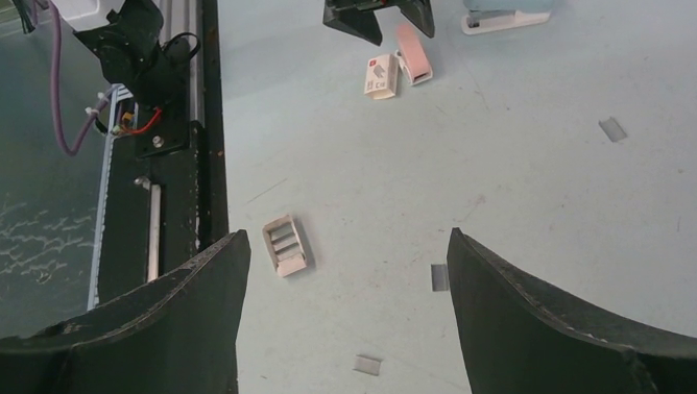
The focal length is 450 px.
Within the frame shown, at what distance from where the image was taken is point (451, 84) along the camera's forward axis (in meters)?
0.524

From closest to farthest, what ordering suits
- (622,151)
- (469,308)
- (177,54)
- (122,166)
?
(469,308) < (622,151) < (122,166) < (177,54)

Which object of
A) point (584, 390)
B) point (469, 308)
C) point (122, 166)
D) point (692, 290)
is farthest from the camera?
point (122, 166)

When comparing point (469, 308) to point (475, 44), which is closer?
point (469, 308)

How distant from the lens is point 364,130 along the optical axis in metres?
0.519

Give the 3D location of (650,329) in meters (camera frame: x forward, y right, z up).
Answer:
(0.073, 0.050, -0.022)

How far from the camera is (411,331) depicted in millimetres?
405

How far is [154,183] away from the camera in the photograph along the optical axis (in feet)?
1.782

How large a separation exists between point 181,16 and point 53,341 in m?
0.726

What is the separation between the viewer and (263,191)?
1.671 ft

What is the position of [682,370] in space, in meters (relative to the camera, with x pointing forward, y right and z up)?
(0.045, 0.034, -0.018)

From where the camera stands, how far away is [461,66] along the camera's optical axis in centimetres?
53.4

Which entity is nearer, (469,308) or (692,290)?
(469,308)

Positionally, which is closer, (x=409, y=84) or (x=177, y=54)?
(x=409, y=84)

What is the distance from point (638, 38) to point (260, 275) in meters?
0.496

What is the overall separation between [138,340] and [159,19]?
0.543 m

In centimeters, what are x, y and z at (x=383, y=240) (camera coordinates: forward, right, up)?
(45.2, 3.5, -4.3)

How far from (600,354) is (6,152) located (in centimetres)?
76.1

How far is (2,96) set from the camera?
2.243 feet

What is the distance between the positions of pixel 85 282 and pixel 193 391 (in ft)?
1.564

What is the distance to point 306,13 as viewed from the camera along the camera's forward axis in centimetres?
63.3

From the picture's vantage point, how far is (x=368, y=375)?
396 mm

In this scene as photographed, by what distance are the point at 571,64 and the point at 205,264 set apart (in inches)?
20.37
